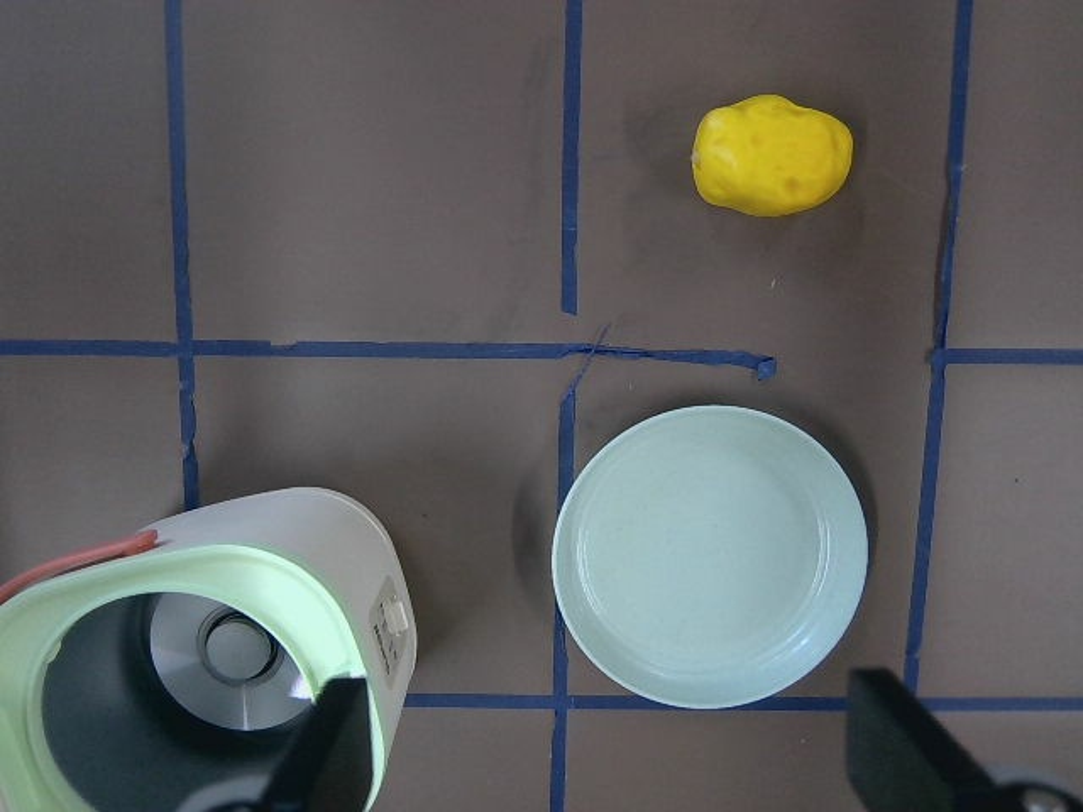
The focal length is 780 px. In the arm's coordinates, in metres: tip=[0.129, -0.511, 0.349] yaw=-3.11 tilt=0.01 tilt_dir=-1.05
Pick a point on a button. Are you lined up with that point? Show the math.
Button: pixel (395, 619)
Spot straight below the gripper: (569, 452)
Offset right in the image ≈ -0.102 m
Offset up in the image ≈ -0.083 m
Image right, in the arm's axes = (cos(yaw), sin(yaw)) = (cos(-3.11), sin(-3.11)) = (-1.000, -0.032)
Image up, in the arm's axes = (-sin(yaw), cos(yaw)) = (0.032, -1.000)
Move = offset right × image right + offset up × image up = -0.102 × (-1.000, -0.032) + (-0.083) × (0.032, -1.000) = (0.099, 0.086) m
Goal = tip + move = (0.129, -0.511) + (0.099, 0.086) = (0.228, -0.425) m
Distance to move = √(0.099² + 0.086²) = 0.131 m
Lined up (within 0.02 m)? 0.131 ≥ 0.02, so no
